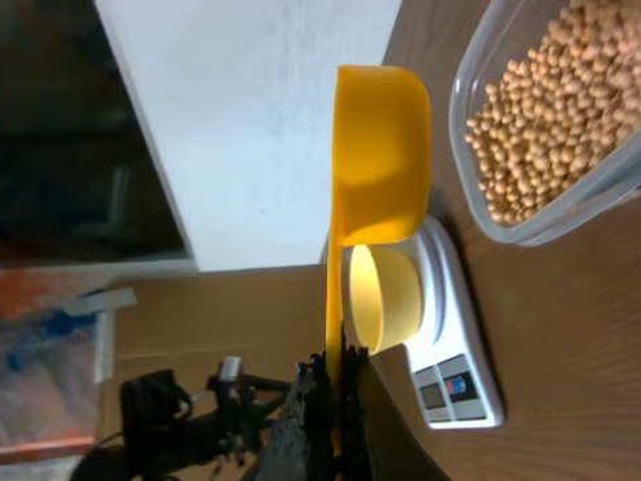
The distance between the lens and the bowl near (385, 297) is 16 inches.
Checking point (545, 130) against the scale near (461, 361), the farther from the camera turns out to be the scale near (461, 361).
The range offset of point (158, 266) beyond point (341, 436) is 47 inches.
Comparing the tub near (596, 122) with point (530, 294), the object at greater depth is point (530, 294).
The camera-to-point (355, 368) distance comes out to 3 inches.
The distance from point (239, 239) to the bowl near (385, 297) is 30 inches.
